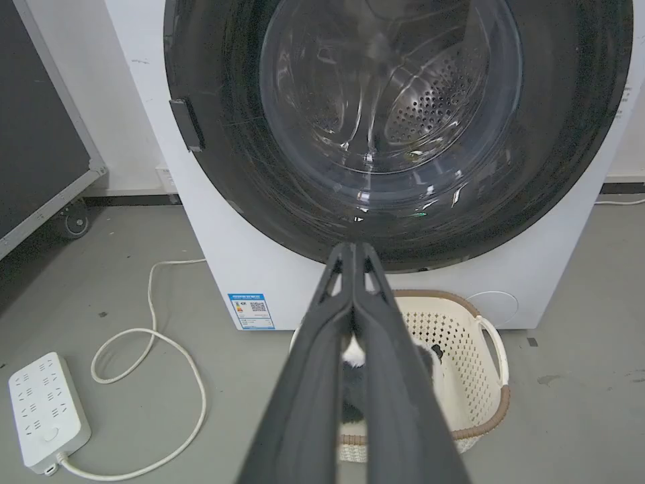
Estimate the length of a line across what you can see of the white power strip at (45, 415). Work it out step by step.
Actual size ≈ 11.4 cm
Opposite edges: (16, 426), (80, 402)
Apparent size = √((80 - 16)² + (426 - 402)²) = 68 px
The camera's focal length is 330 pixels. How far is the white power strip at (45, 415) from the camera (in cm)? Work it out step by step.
Depth = focal length × actual size / apparent size = 330 × 11.4 / 68 = 55.3 cm
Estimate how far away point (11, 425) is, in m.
0.58
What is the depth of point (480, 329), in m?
0.53
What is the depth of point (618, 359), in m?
0.62
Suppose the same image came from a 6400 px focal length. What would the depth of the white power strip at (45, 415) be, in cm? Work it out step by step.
Depth = focal length × actual size / apparent size = 6400 × 11.4 / 68 = 1072.9 cm
